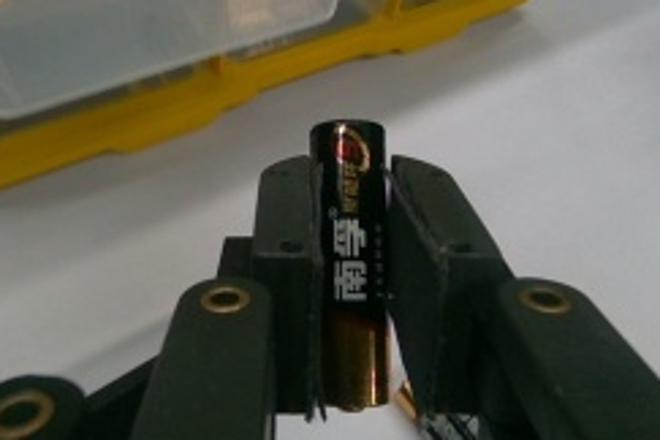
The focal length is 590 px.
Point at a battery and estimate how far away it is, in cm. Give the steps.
Position in the image: (349, 139)
Edge pixels: (346, 120), (360, 407)
Size in pixels = √((360 − 346)² + (407 − 120)²) = 287 px
Physical size ≈ 4.5 cm
Distance from the camera = focal length × physical size ÷ size in pixels = 590 × 4.5 ÷ 287 = 9.3 cm
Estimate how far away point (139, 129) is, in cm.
29.4
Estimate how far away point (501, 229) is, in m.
0.305
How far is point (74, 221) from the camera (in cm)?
27.6
